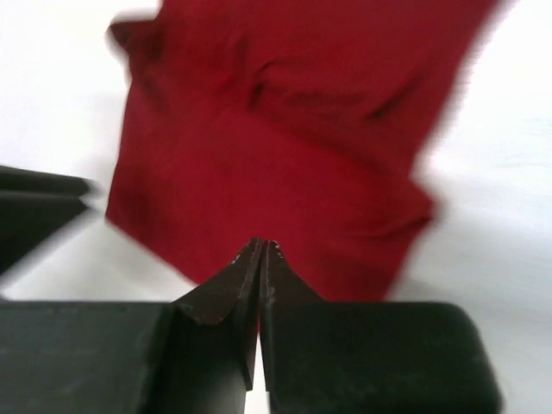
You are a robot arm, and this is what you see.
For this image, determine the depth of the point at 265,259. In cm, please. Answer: 12.9 centimetres
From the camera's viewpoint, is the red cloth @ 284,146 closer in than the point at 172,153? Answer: yes
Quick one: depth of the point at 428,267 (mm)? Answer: 205 millimetres
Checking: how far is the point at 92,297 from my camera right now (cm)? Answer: 40.5 centimetres
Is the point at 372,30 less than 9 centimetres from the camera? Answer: no
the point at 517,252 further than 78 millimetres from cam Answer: yes
